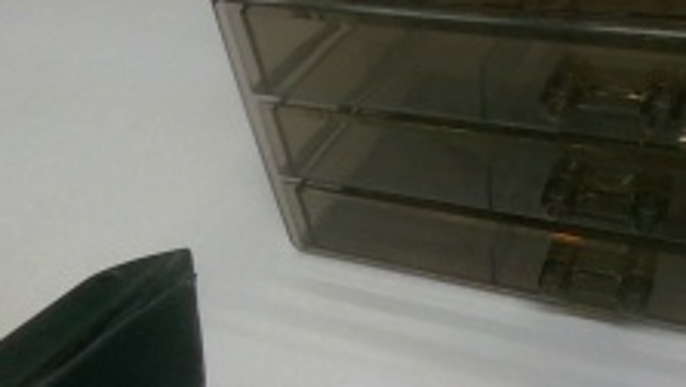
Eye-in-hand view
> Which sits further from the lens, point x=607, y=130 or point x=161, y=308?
point x=607, y=130
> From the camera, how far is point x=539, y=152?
0.192 m
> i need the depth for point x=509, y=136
0.194 m
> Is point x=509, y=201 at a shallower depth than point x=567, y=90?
no
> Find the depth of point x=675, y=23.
0.157 m
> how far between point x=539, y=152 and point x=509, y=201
0.022 m
